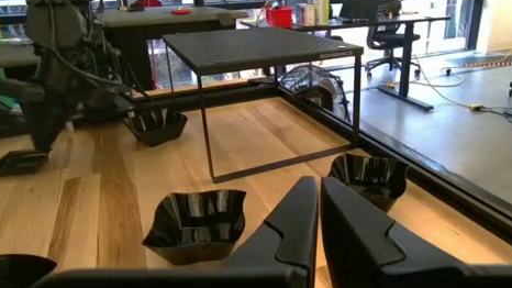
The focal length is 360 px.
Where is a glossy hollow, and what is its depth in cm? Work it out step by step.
Position in the image: (197, 229)
Opposite edges: (151, 227), (243, 227)
Size in pixels = 243 - 151 = 92 px
Actual size ≈ 8.8 cm
Depth = focal length · actual size / size in pixels = 360 · 8.8 / 92 = 34.4 cm
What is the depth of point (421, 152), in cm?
241.9
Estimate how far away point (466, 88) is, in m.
3.63
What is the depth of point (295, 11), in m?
2.50
